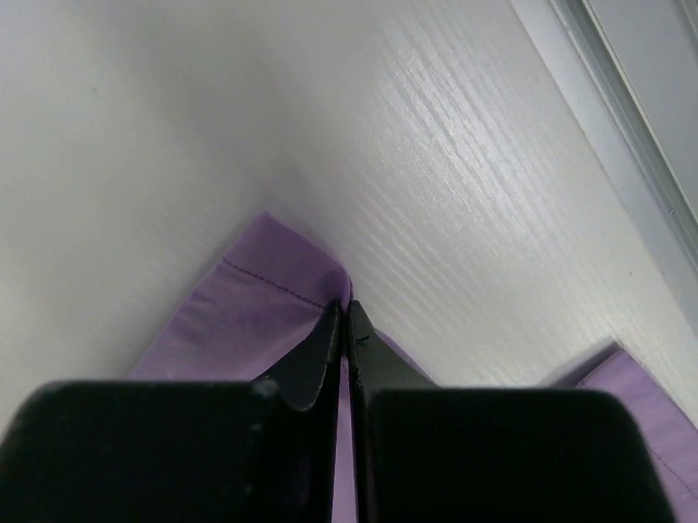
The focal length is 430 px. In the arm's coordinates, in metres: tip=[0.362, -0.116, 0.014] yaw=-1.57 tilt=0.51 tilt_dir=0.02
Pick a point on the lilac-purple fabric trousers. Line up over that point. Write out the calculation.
Lilac-purple fabric trousers: at (263, 299)
Going straight down, the gripper lands at: (342, 309)
Error right in the picture ≈ -0.027 m
Error up in the picture ≈ 0.006 m
Picture right, in the arm's axes = (cos(yaw), sin(yaw)) = (cos(-1.57), sin(-1.57)) = (0.001, -1.000)
Picture up, in the arm's axes = (-sin(yaw), cos(yaw)) = (1.000, 0.001)
Move = error right × picture right + error up × picture up = -0.027 × (0.001, -1.000) + 0.006 × (1.000, 0.001) = (0.006, 0.027) m
Target = tip + move = (0.362, -0.116) + (0.006, 0.027) = (0.368, -0.089) m
Distance to move = √(0.006² + 0.027²) = 0.028 m
Lined up before the move (within 0.02 m)? 0.028 ≥ 0.02, so no
